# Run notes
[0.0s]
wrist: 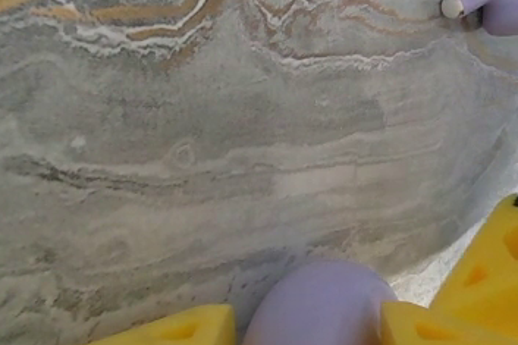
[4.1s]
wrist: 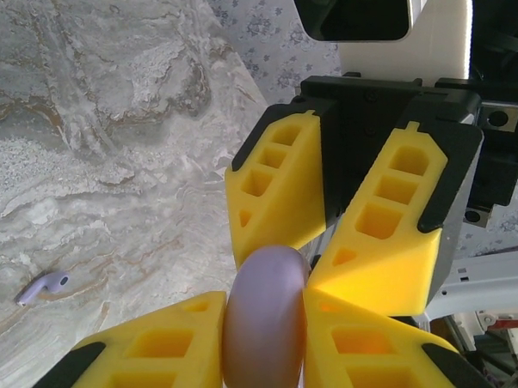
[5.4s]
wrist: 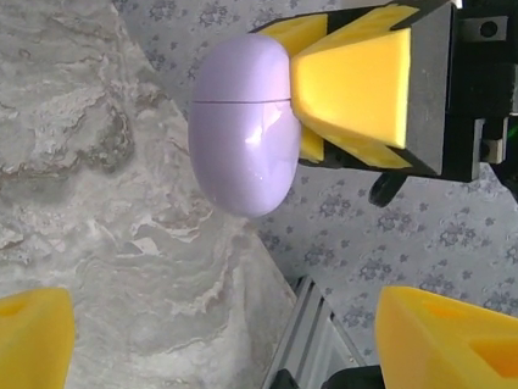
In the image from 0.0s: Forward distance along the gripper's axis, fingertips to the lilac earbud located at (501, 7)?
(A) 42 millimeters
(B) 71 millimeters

(B)

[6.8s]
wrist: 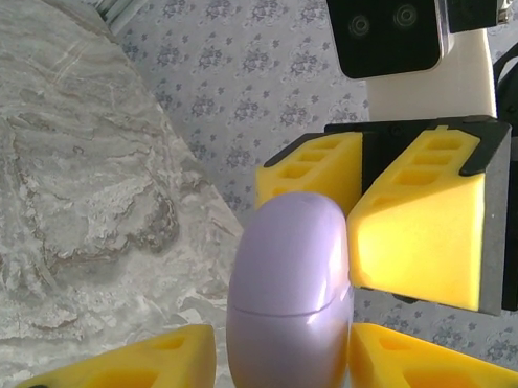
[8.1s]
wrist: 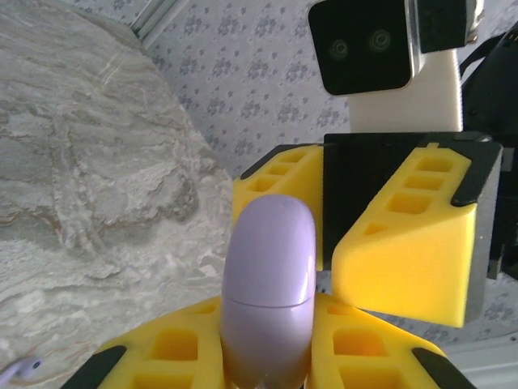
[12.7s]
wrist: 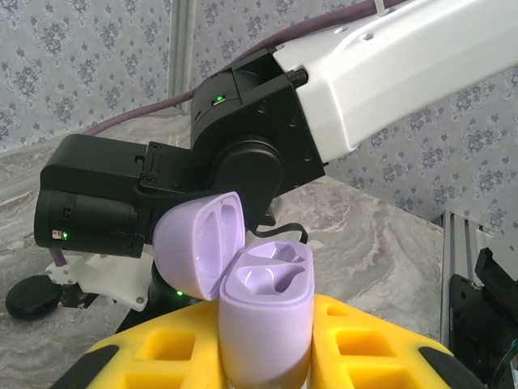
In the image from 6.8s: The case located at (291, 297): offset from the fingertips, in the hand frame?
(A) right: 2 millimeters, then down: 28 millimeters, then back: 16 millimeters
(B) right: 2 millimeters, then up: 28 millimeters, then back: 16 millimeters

(B)

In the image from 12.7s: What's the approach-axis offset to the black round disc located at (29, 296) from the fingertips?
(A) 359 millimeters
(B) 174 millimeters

(B)

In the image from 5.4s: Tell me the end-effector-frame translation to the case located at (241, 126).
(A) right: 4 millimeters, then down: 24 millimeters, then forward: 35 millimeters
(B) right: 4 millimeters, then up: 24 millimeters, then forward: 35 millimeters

(B)

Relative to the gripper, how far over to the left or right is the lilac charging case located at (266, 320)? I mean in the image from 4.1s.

Right: 1 millimeter

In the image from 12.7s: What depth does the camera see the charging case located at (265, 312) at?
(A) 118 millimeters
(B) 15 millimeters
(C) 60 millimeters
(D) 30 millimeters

(C)

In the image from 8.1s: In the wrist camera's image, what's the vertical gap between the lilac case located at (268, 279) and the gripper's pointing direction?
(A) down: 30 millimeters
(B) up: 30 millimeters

(B)

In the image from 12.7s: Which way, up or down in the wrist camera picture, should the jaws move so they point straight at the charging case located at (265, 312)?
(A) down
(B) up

(B)

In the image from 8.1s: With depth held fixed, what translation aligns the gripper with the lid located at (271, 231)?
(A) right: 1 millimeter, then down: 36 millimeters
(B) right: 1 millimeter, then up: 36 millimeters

(B)

